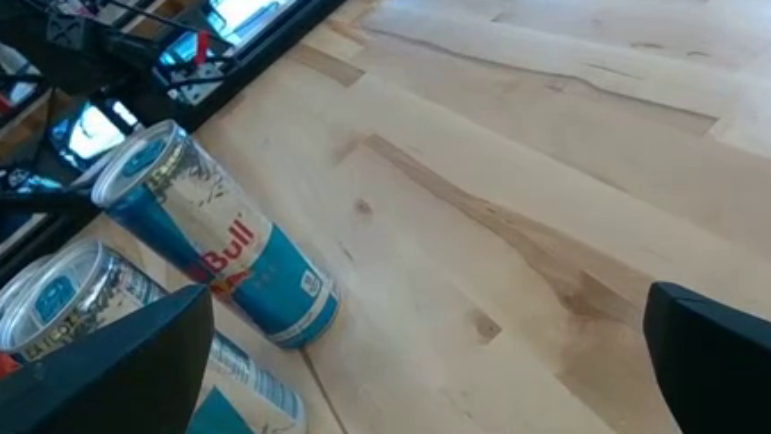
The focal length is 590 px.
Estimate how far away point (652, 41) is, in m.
0.347
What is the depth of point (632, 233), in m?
0.263
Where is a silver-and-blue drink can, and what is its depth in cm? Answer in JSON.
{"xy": [166, 193], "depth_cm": 25.6}
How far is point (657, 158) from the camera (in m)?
0.285
